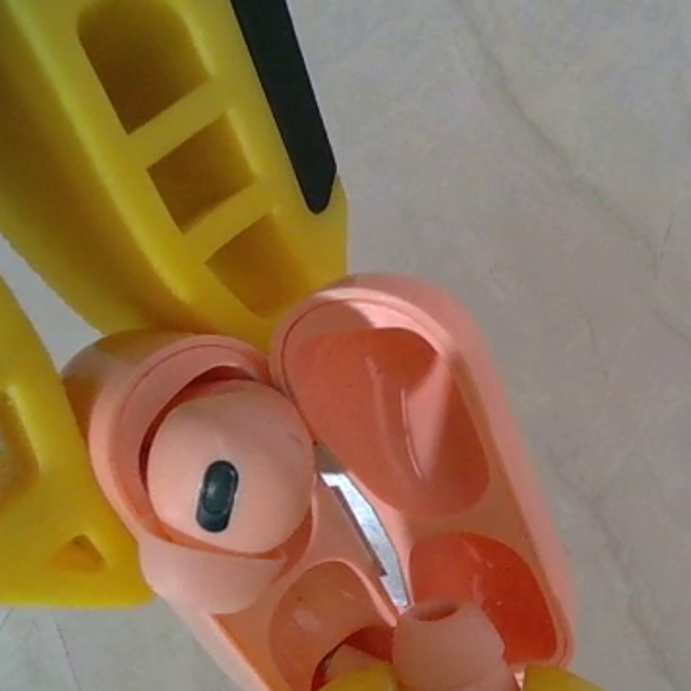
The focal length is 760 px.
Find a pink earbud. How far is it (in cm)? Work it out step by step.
Location: (229, 457)
Edge pixels: (146, 466), (314, 466)
Span in pixels = 314 − 146 = 168 px
True span ≈ 1.6 cm
Distance = focal length × true span / span in pixels = 760 × 1.6 / 168 = 7.2 cm
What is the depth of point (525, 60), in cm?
39.1
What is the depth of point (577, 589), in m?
0.416
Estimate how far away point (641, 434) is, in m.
0.430
